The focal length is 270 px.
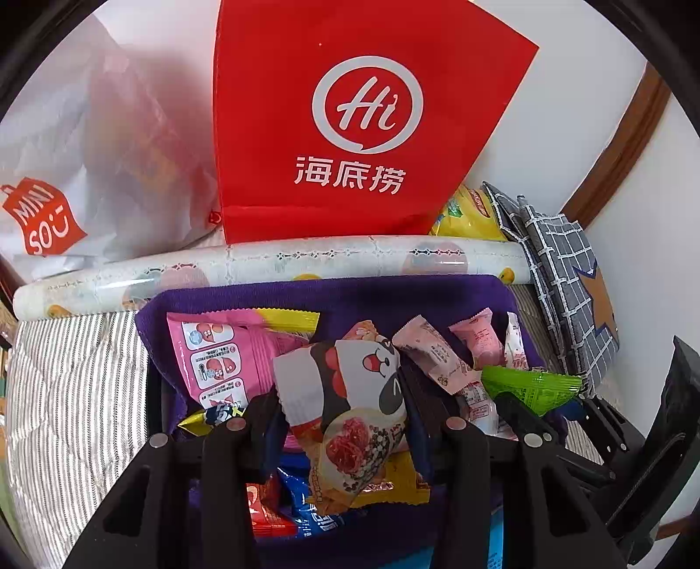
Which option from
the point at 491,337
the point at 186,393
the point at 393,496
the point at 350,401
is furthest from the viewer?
the point at 491,337

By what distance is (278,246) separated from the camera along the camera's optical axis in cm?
20.8

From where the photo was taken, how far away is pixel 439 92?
0.146 m

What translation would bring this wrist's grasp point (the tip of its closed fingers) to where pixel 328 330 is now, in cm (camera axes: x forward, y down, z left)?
(8.7, -1.4, 1.3)

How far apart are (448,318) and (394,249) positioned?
3.33 inches

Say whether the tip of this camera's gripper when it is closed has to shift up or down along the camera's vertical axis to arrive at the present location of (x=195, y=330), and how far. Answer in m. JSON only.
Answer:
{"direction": "up", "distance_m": 0.020}

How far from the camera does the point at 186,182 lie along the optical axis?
20.0cm

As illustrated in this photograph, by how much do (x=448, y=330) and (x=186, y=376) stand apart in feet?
0.721

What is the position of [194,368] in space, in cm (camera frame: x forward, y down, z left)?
(12.7, 3.5, 8.2)

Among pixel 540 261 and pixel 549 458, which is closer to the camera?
pixel 549 458

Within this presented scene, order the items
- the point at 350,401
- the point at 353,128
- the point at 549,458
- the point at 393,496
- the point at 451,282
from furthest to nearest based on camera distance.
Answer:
1. the point at 451,282
2. the point at 353,128
3. the point at 393,496
4. the point at 350,401
5. the point at 549,458

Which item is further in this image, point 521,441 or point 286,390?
point 286,390

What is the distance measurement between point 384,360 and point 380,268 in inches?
5.48

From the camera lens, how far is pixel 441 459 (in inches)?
2.51

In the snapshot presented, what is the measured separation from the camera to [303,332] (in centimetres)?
18.5

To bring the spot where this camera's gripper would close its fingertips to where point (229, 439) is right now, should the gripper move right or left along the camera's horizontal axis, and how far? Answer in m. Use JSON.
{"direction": "left", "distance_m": 0.034}

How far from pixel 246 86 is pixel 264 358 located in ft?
0.575

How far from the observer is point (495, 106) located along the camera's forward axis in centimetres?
15.1

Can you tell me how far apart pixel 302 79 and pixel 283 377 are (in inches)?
7.10

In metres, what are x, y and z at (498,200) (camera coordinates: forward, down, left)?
(0.350, -0.163, -0.239)

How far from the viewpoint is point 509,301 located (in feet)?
0.851

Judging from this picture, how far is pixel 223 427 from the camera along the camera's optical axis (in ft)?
0.237

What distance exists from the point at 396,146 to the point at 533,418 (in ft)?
0.734

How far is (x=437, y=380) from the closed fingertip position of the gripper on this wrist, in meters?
0.103

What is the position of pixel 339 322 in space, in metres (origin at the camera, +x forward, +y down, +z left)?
(0.223, 0.015, 0.005)

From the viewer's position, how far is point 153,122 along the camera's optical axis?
14.1 cm

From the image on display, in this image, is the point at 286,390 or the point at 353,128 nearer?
the point at 286,390
